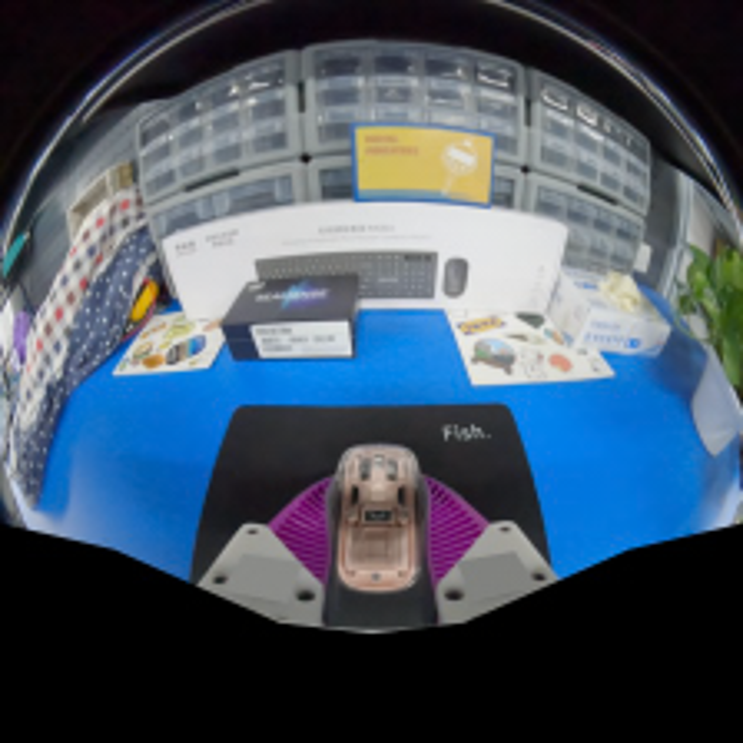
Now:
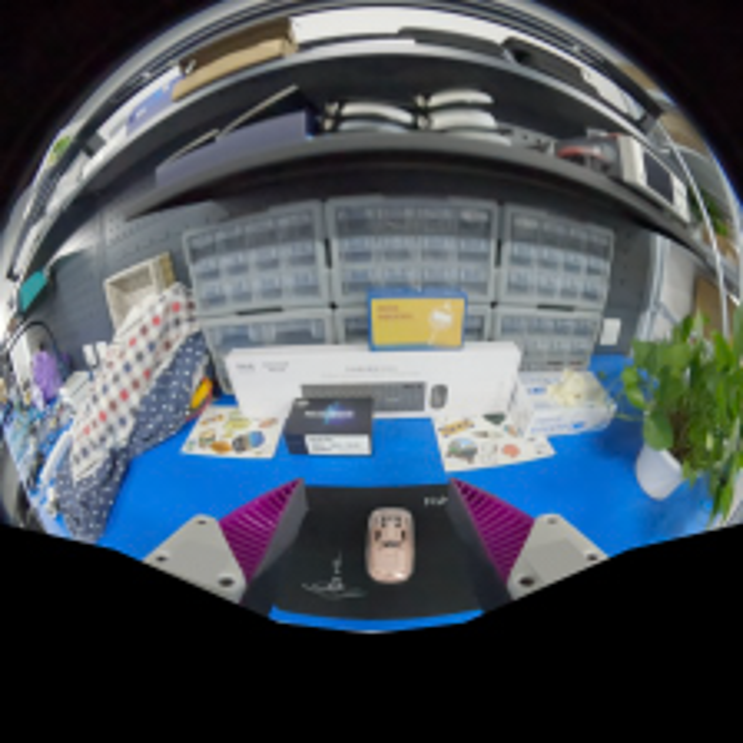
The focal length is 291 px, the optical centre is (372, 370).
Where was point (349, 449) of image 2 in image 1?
[319, 346]
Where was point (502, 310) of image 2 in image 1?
[537, 178]
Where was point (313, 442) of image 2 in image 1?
[263, 337]
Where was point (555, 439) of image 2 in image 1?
[610, 356]
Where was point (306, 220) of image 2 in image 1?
[277, 69]
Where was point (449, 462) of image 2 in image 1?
[477, 371]
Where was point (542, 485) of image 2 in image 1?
[607, 417]
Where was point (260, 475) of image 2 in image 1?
[193, 393]
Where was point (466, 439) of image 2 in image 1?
[497, 341]
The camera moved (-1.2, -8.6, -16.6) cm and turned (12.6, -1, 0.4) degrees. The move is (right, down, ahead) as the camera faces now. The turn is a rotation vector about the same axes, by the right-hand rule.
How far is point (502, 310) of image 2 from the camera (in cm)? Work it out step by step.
Match in image 1: (537, 178)
Lens distortion: too large to triangulate
Estimated depth ≈ 49.3 cm
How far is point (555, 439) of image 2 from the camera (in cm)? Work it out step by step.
Match in image 1: (610, 356)
Lens distortion: too large to triangulate
Estimated depth ≈ 45.6 cm
